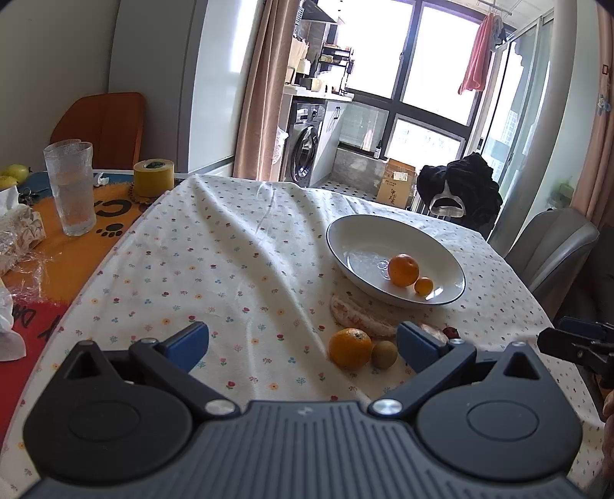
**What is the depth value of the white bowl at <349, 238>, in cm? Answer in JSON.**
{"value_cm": 41.5}

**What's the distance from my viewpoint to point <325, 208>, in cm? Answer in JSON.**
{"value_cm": 52.3}

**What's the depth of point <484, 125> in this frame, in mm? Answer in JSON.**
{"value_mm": 2039}

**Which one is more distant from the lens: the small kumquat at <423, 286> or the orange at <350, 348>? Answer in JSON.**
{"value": "small kumquat"}

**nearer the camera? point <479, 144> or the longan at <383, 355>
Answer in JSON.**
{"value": "longan at <383, 355>"}

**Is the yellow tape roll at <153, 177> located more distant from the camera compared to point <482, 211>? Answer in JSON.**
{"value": false}

